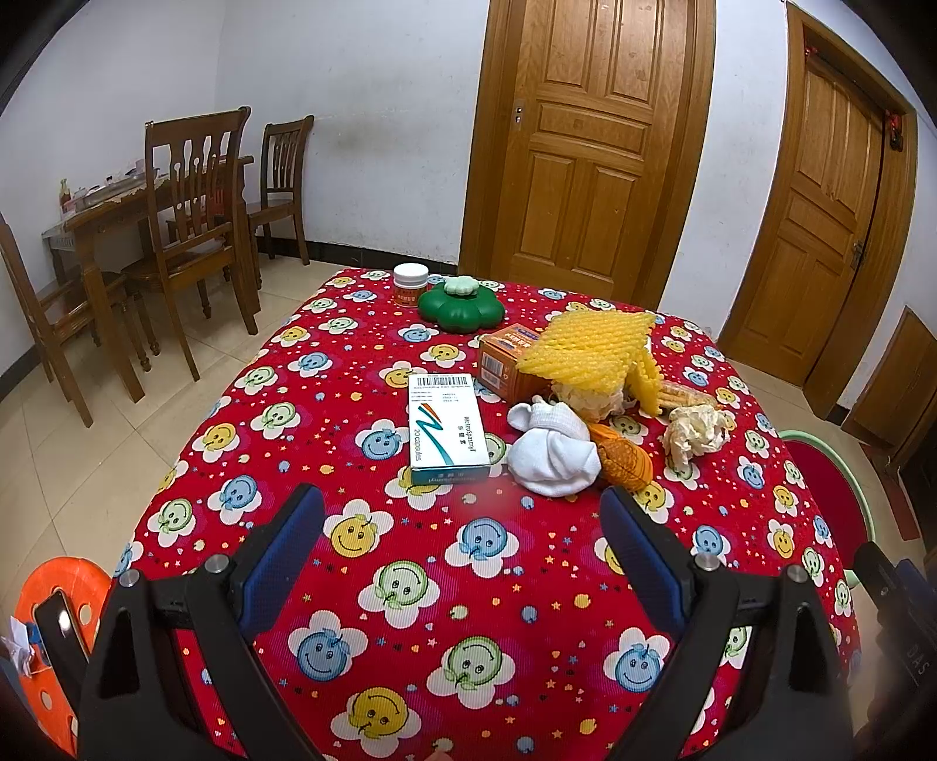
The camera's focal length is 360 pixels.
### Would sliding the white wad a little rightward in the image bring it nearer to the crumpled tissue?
Yes.

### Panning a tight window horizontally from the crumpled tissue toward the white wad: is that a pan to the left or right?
Left.

